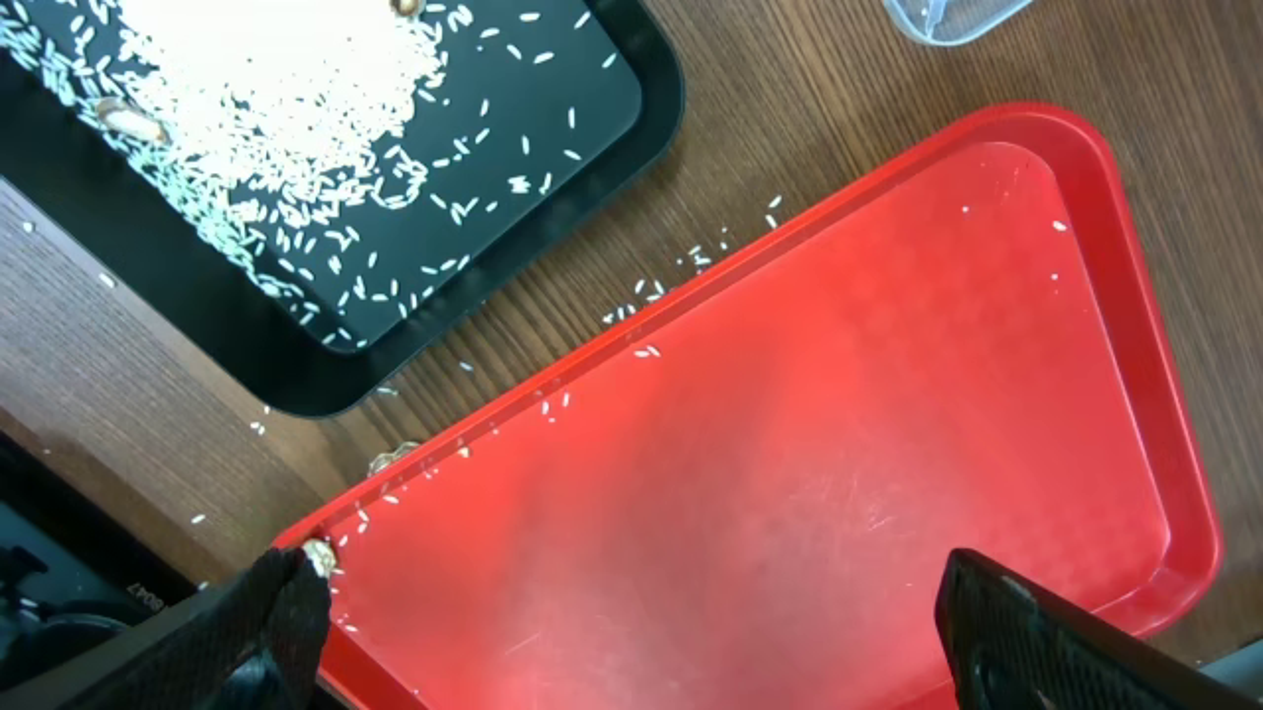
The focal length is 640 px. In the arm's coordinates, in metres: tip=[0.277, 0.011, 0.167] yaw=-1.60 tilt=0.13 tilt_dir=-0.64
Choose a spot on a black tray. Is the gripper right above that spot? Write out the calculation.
Black tray: at (60, 164)
Where the gripper would land: (597, 289)
Error right in the image ≈ -0.183 m
Error up in the image ≈ 0.050 m
Image right, in the arm's axes = (cos(yaw), sin(yaw)) = (cos(-1.60), sin(-1.60)) = (-0.029, -1.000)
Image up, in the arm's axes = (-sin(yaw), cos(yaw)) = (1.000, -0.029)
Move = error right · image right + error up · image up = -0.183 · (-0.029, -1.000) + 0.050 · (1.000, -0.029) = (0.055, 0.182) m
New position = tip + move = (0.277, 0.011) + (0.055, 0.182) = (0.332, 0.193) m
Distance to move = √(0.055² + 0.182²) = 0.190 m
Lined up (within 0.02 m)? 0.190 ≥ 0.02, so no
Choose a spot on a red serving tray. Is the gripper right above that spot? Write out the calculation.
Red serving tray: at (695, 515)
Where the gripper would land: (597, 289)
Error right in the image ≈ 0.045 m
Error up in the image ≈ -0.111 m
Image right, in the arm's axes = (cos(yaw), sin(yaw)) = (cos(-1.60), sin(-1.60)) = (-0.029, -1.000)
Image up, in the arm's axes = (-sin(yaw), cos(yaw)) = (1.000, -0.029)
Move = error right · image right + error up · image up = 0.045 · (-0.029, -1.000) + (-0.111) · (1.000, -0.029) = (-0.112, -0.042) m
New position = tip + move = (0.277, 0.011) + (-0.112, -0.042) = (0.165, -0.031) m
Distance to move = √((-0.112)² + (-0.042)²) = 0.120 m
Lined up (within 0.02 m)? 0.120 ≥ 0.02, so no
